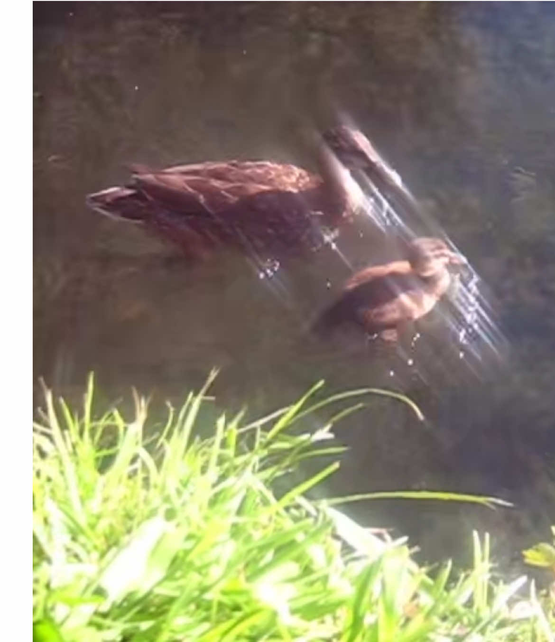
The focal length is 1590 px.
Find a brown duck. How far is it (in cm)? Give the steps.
Position in the image: (248, 200)
Edges: (97, 210), (382, 174)
Apparent size = sqrt((382 - 97)^2 + (210 - 174)^2) = 287 px
Real size ≈ 43.0 cm
Distance from the camera = focal length * real size / apparent size = 1590 * 43.0 / 287 = 238.2 cm
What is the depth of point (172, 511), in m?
2.270
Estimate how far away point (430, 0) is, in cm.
241.0
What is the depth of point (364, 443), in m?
2.351
